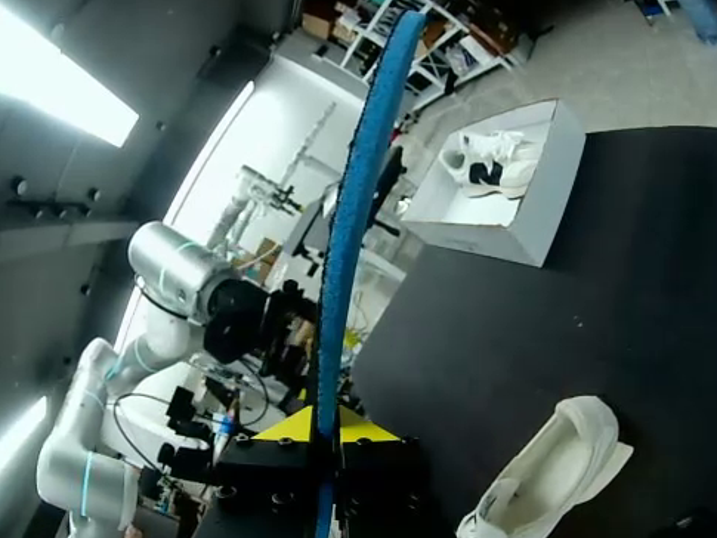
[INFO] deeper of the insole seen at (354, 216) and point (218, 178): point (218, 178)
